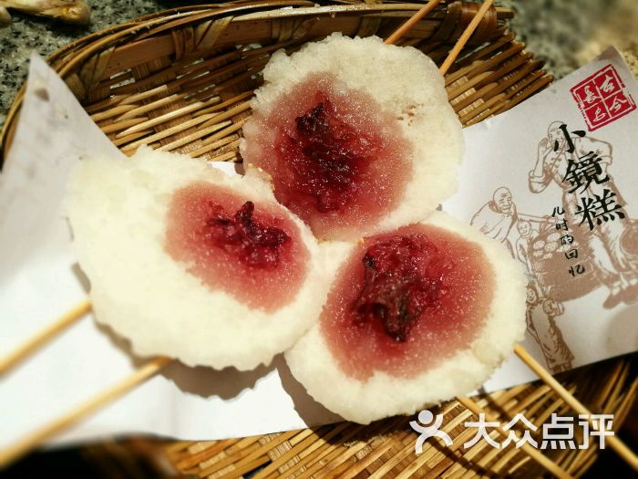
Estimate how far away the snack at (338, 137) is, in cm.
17.8
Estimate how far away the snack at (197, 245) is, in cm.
15.3
